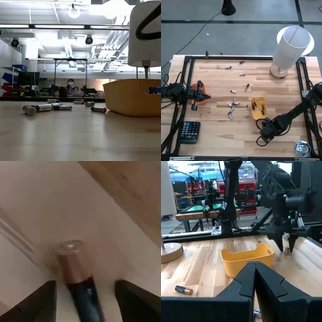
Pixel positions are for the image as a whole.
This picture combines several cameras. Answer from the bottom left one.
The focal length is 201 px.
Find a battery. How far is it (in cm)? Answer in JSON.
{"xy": [80, 293], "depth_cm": 10.5}
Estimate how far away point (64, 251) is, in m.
0.10
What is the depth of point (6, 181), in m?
0.09
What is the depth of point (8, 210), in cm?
9.6
